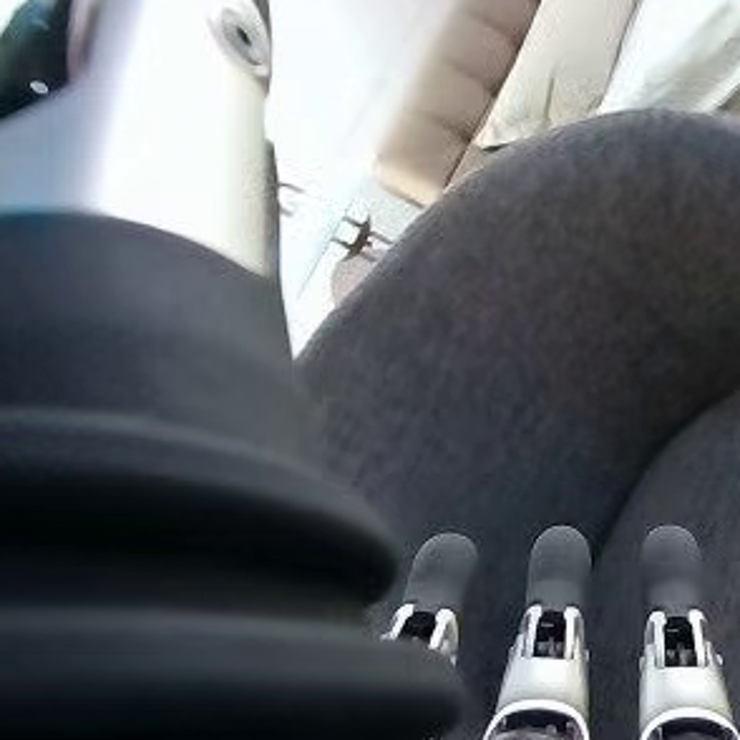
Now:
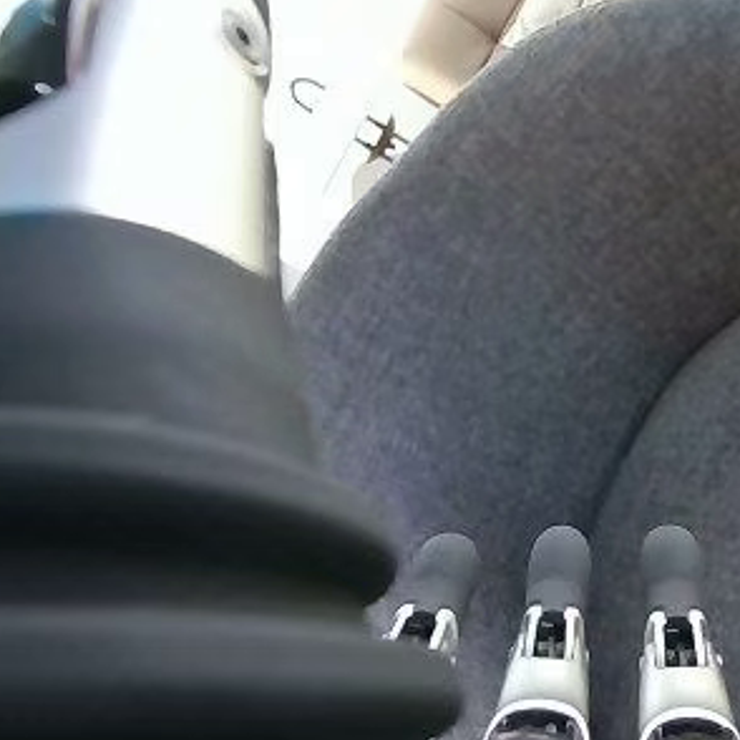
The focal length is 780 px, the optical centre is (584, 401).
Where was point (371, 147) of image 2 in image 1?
[348, 245]
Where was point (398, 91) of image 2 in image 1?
[375, 192]
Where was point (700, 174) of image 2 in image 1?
[659, 281]
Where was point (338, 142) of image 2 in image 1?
[316, 243]
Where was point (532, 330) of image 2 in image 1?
[504, 430]
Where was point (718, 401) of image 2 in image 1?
[689, 496]
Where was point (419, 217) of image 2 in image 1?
[391, 326]
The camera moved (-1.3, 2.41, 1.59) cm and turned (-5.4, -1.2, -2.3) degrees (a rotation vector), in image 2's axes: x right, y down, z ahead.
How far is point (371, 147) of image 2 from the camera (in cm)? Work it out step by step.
Same point in image 1: (348, 245)
Lens distortion: small
Without the rotation = (348, 245) rotated by (5.4, 1.2, 2.3) degrees = (368, 159)
Disparity in y = 159 - 147 = 12 px
Pixels from centre = 159 - 401 = -242 px
Depth = (focal length * move down - pixels from centre * move ahead) / disparity = (780 * 2.41 - (-242) * 1.59) / 12 = (1879.8 - (-384.78)) / 12 = 2264.58 / 12 = 188.7 cm
